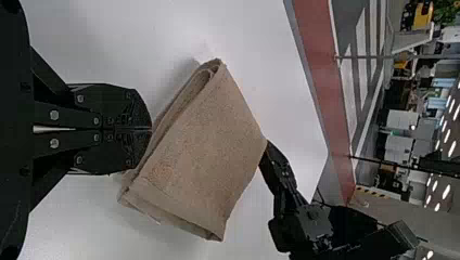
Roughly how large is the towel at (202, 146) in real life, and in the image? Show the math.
Physical size ≈ 20.1 cm
Edge pixels: (166, 222), (234, 81)
Size in the image = √((234 − 166)² + (222 − 81)²) = 157 px
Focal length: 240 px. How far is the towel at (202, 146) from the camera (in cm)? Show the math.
Distance = focal length × physical size ÷ size in the image = 240 × 20.1 ÷ 157 = 30.7 cm
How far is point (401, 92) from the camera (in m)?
7.523
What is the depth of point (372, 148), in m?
7.738
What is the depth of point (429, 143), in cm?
750.3
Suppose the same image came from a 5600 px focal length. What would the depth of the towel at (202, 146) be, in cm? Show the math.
Distance = focal length × physical size ÷ size in the image = 5600 × 20.1 ÷ 157 = 716.9 cm
